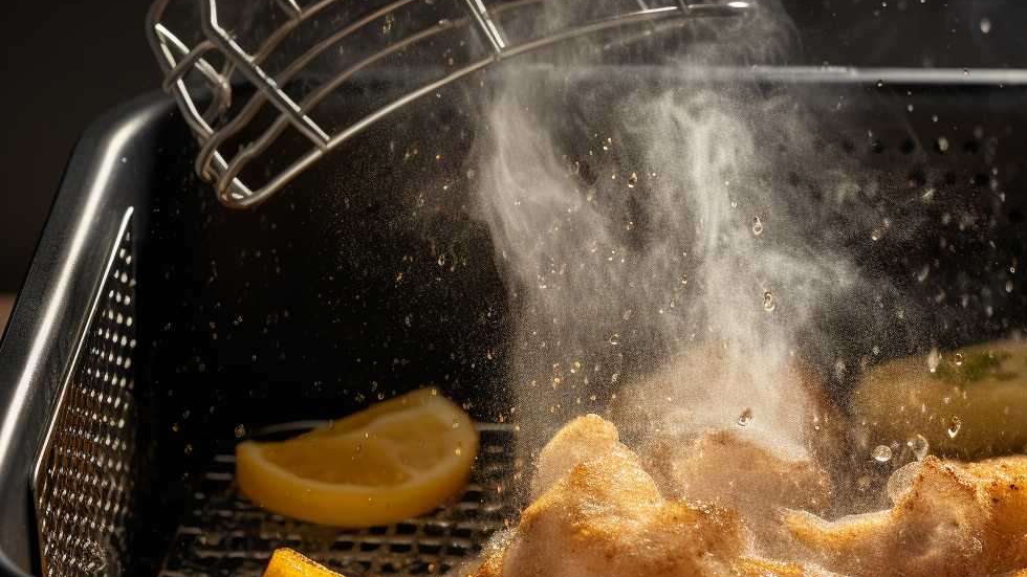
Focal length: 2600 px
<question>How far is the metal mesh insert seen at column 94, row 443 from where the picture was taken? Reply in plain English.</question>
<answer>Looks like 569 mm.</answer>
<question>Give the 3D distance separating the lemon slice seen at column 366, row 463 and the metal mesh insert seen at column 94, row 443. Reply in plain English.</question>
<answer>~79 mm</answer>
